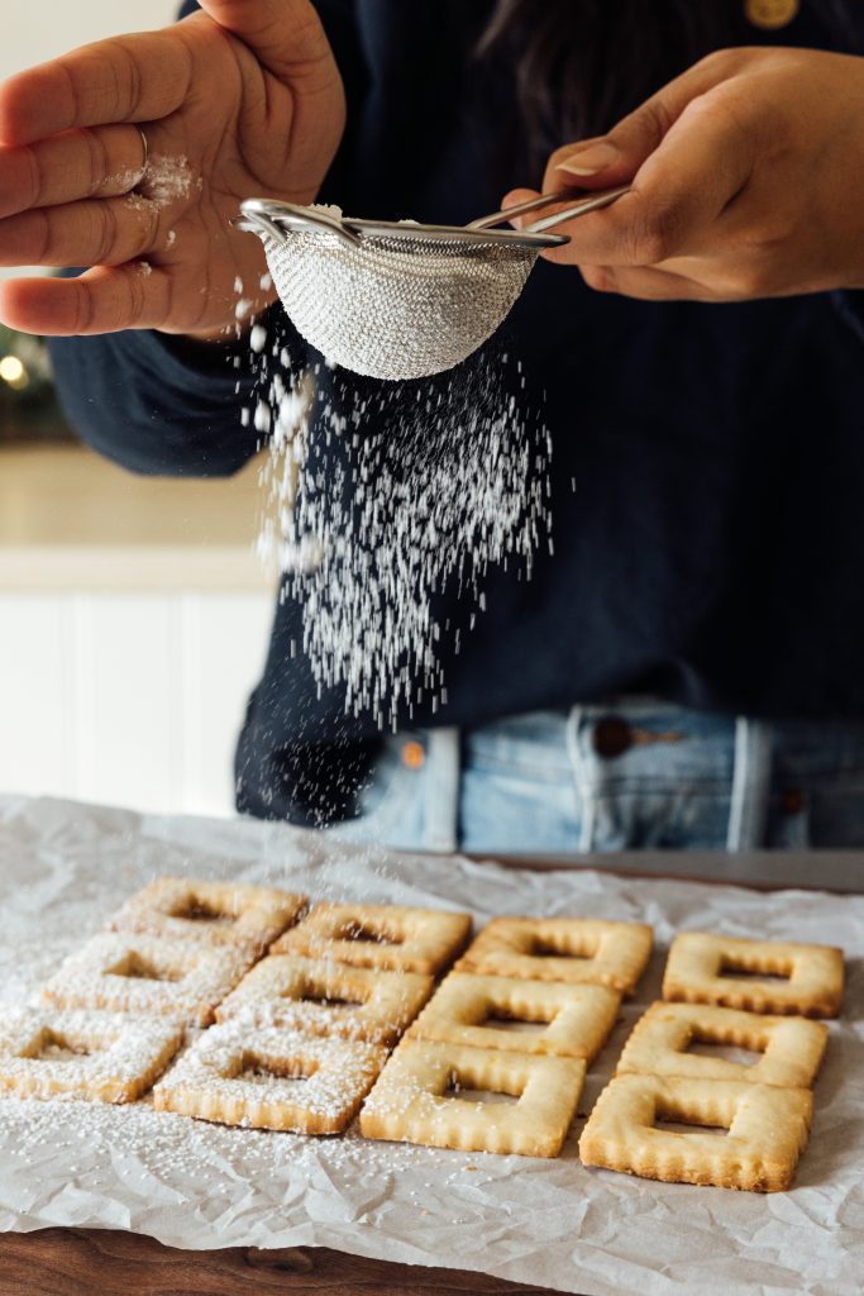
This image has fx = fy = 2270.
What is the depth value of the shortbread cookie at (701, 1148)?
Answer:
roughly 60.1 cm
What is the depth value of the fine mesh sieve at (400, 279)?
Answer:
roughly 59.1 cm
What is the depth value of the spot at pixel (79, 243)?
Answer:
roughly 59.3 cm
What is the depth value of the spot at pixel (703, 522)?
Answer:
roughly 79.2 cm
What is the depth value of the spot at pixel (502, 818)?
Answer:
roughly 82.3 cm
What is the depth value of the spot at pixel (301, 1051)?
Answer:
roughly 66.2 cm
